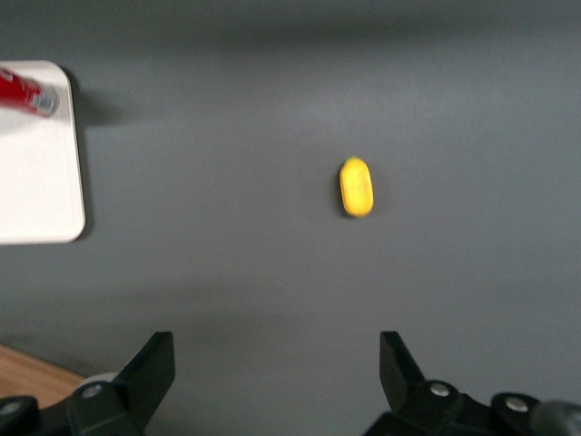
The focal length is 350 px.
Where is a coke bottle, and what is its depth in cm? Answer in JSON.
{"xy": [27, 94], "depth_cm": 44.9}
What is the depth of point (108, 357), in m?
0.565
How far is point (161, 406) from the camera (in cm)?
58.0
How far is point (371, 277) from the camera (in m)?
0.566
